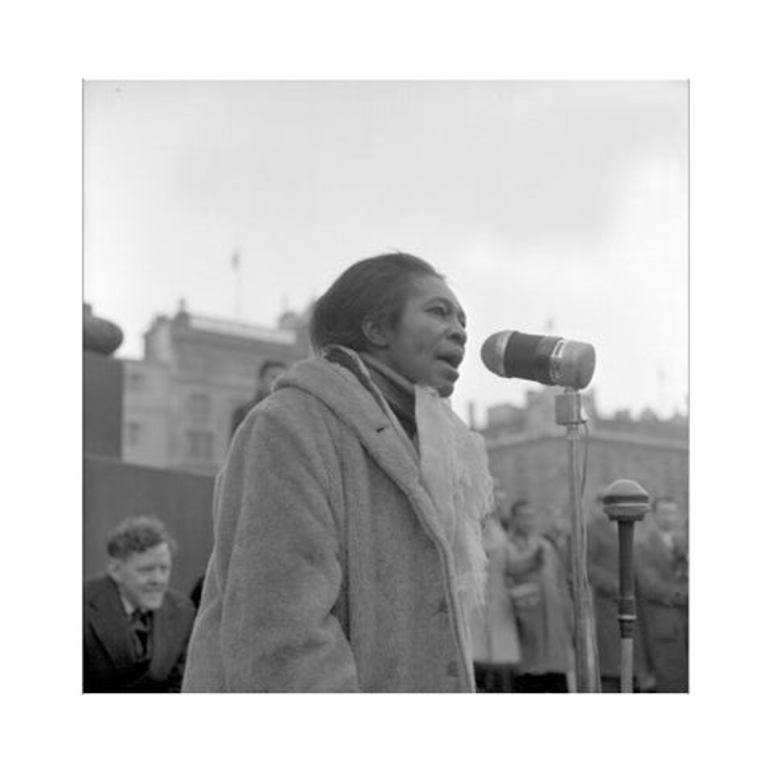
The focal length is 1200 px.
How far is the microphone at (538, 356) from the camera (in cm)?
211.5
